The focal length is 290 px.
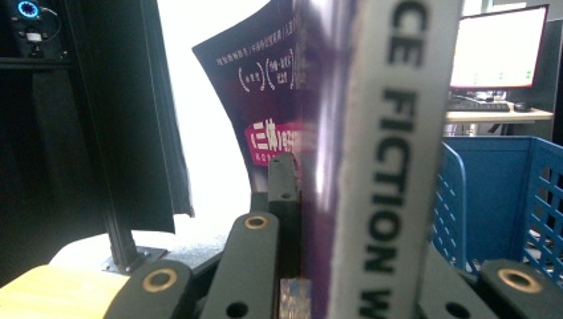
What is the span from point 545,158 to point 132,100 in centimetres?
146.1

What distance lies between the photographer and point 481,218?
0.300 m

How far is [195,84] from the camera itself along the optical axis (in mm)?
1772

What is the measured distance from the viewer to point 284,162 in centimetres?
11.3

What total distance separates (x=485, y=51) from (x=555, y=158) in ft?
5.094

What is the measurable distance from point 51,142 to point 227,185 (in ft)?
3.219

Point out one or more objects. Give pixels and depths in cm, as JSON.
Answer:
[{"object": "lit monitor", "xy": [501, 45], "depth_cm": 140.0}]

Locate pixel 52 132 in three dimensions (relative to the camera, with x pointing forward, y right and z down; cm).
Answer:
(128.1, -102.1, -12.5)

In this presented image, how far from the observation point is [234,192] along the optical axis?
1961 millimetres

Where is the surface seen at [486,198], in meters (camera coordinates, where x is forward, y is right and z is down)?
(0.293, 0.212, 0.039)

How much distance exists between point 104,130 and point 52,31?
44.9cm

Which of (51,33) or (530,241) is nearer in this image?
(530,241)

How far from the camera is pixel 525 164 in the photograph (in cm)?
27.8

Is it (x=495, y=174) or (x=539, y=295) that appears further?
(x=495, y=174)

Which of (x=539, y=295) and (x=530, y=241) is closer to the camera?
(x=539, y=295)

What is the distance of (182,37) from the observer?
169.3 centimetres

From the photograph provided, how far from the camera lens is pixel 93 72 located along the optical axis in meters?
1.302

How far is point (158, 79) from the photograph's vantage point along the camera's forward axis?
167.1 centimetres
